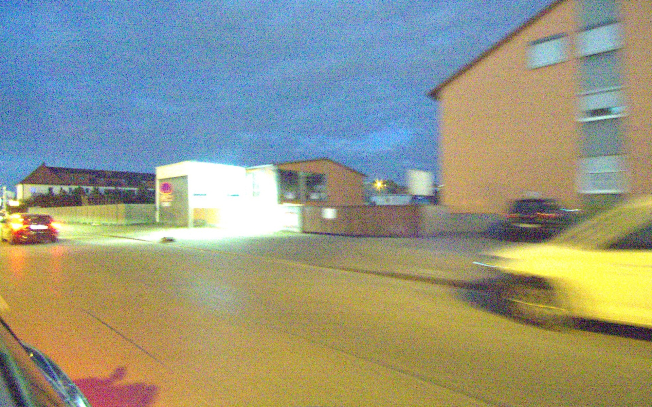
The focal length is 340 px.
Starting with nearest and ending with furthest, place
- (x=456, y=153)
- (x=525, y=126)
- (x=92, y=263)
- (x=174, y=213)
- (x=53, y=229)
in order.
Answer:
(x=92, y=263)
(x=53, y=229)
(x=525, y=126)
(x=456, y=153)
(x=174, y=213)

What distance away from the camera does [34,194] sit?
7446cm

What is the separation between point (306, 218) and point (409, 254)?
428 inches

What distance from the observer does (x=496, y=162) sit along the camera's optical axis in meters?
17.0

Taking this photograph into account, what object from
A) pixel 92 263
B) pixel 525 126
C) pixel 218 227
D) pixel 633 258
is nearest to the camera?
pixel 633 258

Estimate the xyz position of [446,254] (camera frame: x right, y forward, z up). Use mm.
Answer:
(3662, 9876, -1469)

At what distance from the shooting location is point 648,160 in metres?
13.3

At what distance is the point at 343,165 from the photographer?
27.4 metres

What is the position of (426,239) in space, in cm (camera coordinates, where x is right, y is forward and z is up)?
(446, 1441, -152)

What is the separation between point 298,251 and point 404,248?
3600 millimetres

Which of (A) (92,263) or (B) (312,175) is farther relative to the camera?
(B) (312,175)

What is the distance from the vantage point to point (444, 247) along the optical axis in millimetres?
11612

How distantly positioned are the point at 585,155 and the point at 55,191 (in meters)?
97.5

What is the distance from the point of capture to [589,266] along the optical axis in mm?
4059

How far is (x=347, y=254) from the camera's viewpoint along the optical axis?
35.3 feet

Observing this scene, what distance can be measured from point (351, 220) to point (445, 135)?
6.98 metres

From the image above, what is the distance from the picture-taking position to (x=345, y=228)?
18.2m

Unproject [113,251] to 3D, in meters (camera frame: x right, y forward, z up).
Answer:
(-7.59, 12.37, -1.75)

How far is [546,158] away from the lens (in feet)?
51.1

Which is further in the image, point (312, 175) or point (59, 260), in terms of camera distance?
point (312, 175)

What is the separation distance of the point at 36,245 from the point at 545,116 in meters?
23.4

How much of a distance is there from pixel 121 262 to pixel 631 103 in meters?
19.5

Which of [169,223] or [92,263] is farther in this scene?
[169,223]
